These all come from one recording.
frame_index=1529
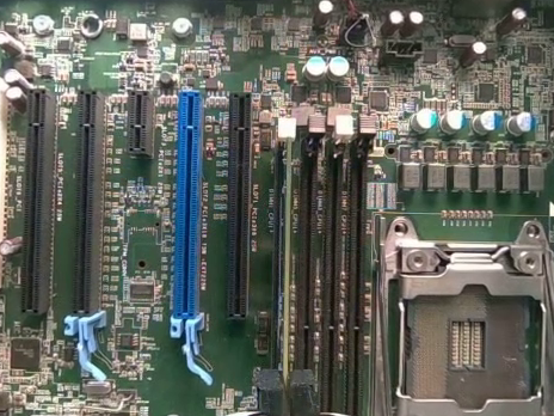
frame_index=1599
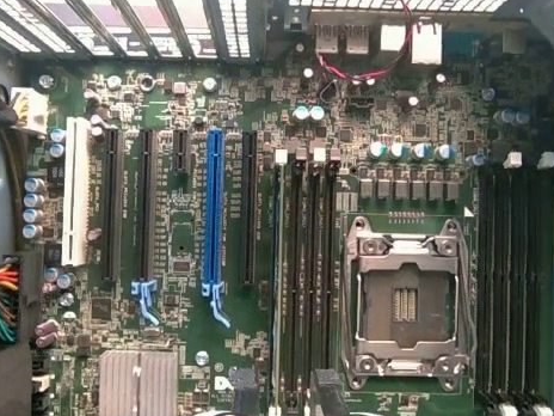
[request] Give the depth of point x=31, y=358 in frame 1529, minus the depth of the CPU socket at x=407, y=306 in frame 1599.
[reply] -9.6 cm
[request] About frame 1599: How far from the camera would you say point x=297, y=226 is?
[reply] around 28.4 cm
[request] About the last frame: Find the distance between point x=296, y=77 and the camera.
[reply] around 28.8 cm
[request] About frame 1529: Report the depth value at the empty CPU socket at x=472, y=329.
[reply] around 19.7 cm
